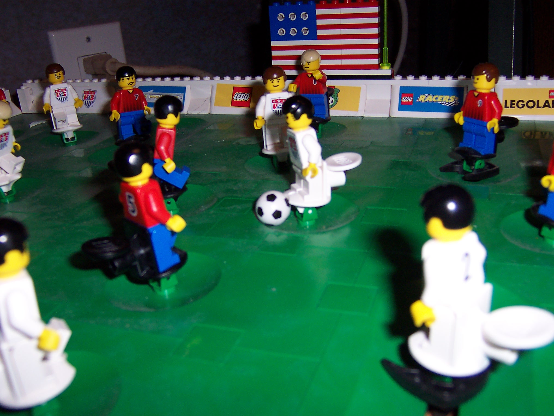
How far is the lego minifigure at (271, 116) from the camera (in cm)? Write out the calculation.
Edges: (282, 68), (273, 162)
Physical size ≈ 4.9 cm
Size in pixels = √((282 − 273)² + (162 − 68)²) = 94 px
Focal length ≈ 580 px
Distance from the camera = focal length × physical size / size in pixels = 580 × 4.9 / 94 = 30.2 cm
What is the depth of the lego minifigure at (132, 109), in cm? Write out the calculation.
Edges: (121, 66), (135, 139)
Physical size ≈ 4.4 cm
Size in pixels = √((135 − 121)² + (139 − 66)²) = 74 px
Distance from the camera = focal length × physical size / size in pixels = 580 × 4.4 / 74 = 34.5 cm
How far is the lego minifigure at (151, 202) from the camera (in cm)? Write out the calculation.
Edges: (121, 146), (176, 265)
Physical size ≈ 4.2 cm
Size in pixels = √((176 − 121)² + (265 − 146)²) = 131 px
Distance from the camera = focal length × physical size / size in pixels = 580 × 4.2 / 131 = 18.6 cm
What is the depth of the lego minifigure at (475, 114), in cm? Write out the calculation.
Edges: (495, 65), (464, 179)
Physical size ≈ 5.5 cm
Size in pixels = √((495 − 464)² + (179 − 65)²) = 118 px
Distance from the camera = focal length × physical size / size in pixels = 580 × 5.5 / 118 = 27.0 cm
